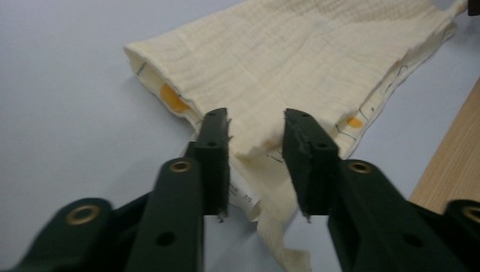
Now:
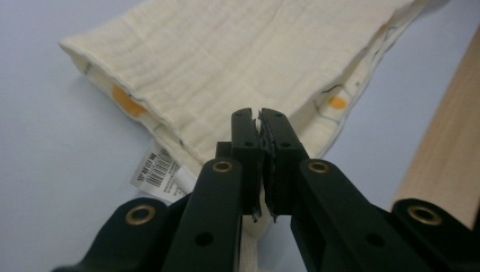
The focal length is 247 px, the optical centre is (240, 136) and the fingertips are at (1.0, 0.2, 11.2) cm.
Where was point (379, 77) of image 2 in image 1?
[392, 106]
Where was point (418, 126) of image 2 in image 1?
[426, 153]
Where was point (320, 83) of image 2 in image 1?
[342, 105]
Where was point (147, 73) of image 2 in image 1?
[194, 78]
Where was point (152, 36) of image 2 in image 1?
[199, 49]
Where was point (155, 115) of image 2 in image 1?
[200, 114]
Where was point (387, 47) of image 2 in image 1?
[399, 81]
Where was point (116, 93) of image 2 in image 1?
[164, 93]
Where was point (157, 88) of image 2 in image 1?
[201, 92]
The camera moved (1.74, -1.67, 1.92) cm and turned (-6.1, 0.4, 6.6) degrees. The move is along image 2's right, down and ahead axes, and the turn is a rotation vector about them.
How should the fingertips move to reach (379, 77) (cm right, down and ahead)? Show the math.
Match in image 1: (392, 106)
Lens distortion: small
Corrected for the turn = (392, 106) rotated by (6.1, -0.4, -6.6) degrees = (387, 61)
Disparity in y = 61 - 77 = -16 px
Pixels from centre = 61 - 136 = -75 px
Depth = (focal length * move down - pixels from centre * move ahead) / disparity = (247 * (-1.67) - (-75) * 1.92) / (-16) = (-412.49 - (-144)) / (-16) = -268.49 / (-16) = 16.8 cm
Right of the camera = (x - centre x) * depth / focal length = (379 - 240) * 16.8 / 247 = 9.5 cm
Down from the camera = (y - centre y) * depth / focal length = (77 - 136) * 16.8 / 247 = -4.0 cm
From the fingertips = (right, down, depth) - fingertips = (9.5, -4.0, 16.8) - (1.0, 0.2, 11.2) = (8.5, -4.2, 5.6) cm
Between the fingers? no
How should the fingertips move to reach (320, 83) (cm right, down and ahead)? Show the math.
Match in image 1: (342, 105)
Lens distortion: small
Corrected for the turn = (342, 105) rotated by (6.1, -0.4, -6.6) degrees = (336, 66)
Disparity in y = 66 - 83 = -17 px
Pixels from centre = 66 - 136 = -70 px
Depth = (focal length * move down - pixels from centre * move ahead) / disparity = (247 * (-1.67) - (-70) * 1.92) / (-17) = (-412.49 - (-134.4)) / (-17) = -278.09 / (-17) = 16.4 cm
Right of the camera = (x - centre x) * depth / focal length = (320 - 240) * 16.4 / 247 = 5.3 cm
Down from the camera = (y - centre y) * depth / focal length = (83 - 136) * 16.4 / 247 = -3.5 cm
From the fingertips = (right, down, depth) - fingertips = (5.3, -3.5, 16.4) - (1.0, 0.2, 11.2) = (4.3, -3.7, 5.2) cm
Between the fingers? no
